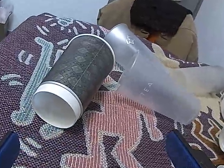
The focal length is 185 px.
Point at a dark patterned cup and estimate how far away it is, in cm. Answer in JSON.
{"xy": [75, 80], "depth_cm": 22.5}
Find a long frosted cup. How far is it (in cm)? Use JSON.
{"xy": [151, 83], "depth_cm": 29.6}
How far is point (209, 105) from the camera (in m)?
0.421
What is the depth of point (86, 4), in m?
1.629
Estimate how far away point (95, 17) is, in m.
1.703
